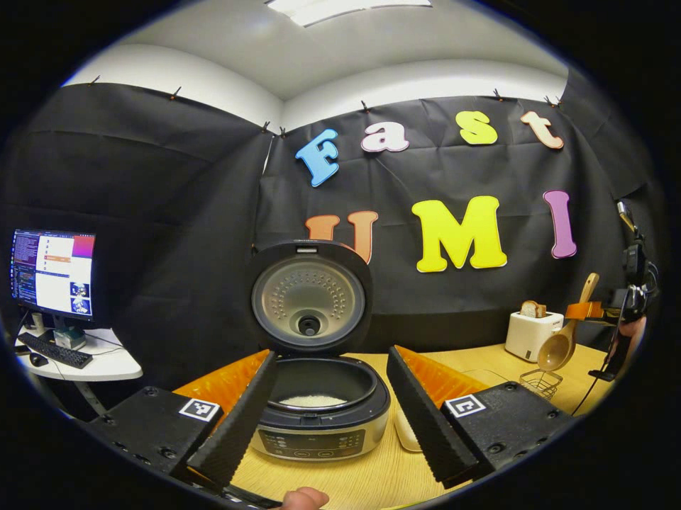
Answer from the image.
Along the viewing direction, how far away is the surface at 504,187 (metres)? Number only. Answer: 0.628
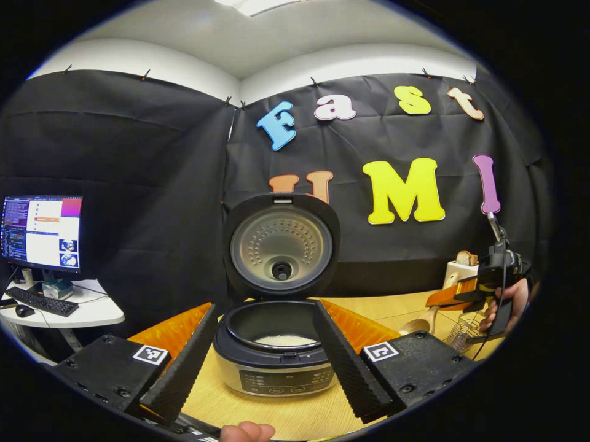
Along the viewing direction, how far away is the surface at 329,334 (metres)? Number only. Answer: 0.104
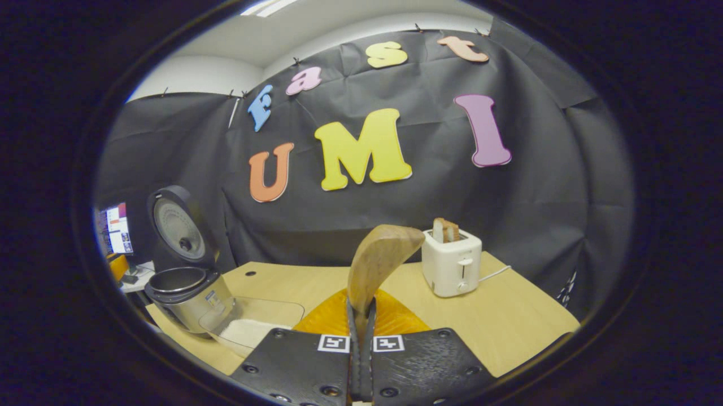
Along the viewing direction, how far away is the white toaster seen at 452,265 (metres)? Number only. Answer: 0.371
